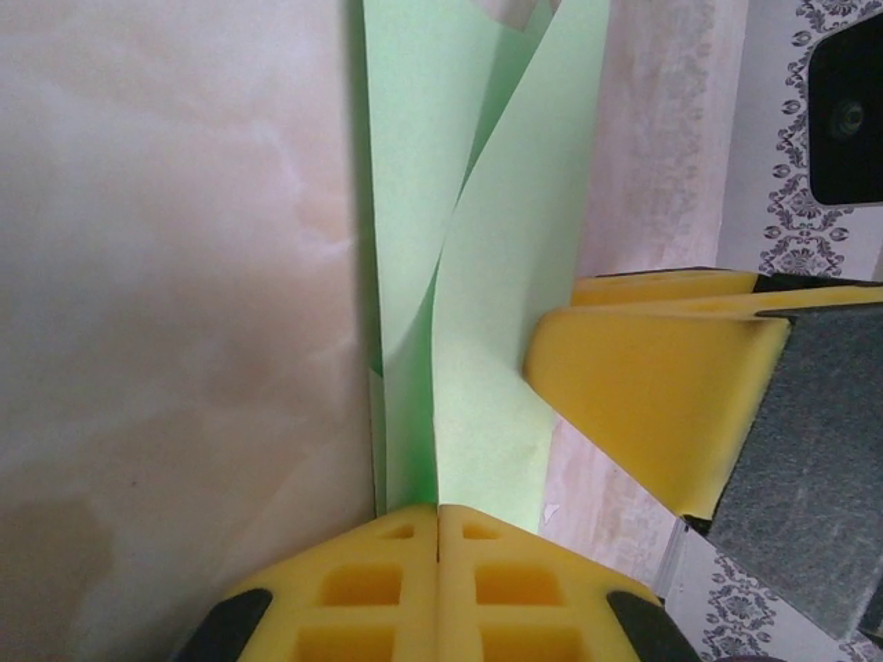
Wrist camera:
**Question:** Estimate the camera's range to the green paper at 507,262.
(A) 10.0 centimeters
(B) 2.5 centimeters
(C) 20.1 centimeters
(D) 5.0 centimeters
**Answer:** A

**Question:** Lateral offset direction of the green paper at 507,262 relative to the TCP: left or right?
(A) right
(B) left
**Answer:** A

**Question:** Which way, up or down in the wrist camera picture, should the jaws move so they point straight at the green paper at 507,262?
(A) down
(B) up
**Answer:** B

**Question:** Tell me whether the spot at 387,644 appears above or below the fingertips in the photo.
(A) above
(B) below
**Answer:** B

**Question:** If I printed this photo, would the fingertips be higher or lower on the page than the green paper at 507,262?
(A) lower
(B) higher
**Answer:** A

